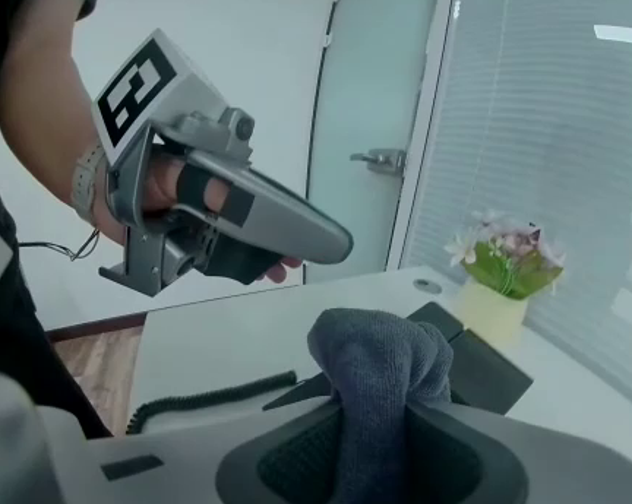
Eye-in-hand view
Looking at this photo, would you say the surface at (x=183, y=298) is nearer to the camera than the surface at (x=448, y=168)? No
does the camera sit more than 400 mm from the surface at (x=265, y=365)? No
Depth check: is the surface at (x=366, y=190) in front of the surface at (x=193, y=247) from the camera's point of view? No
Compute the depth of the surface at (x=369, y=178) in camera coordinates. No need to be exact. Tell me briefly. 803 mm from the camera.
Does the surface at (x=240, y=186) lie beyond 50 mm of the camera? Yes
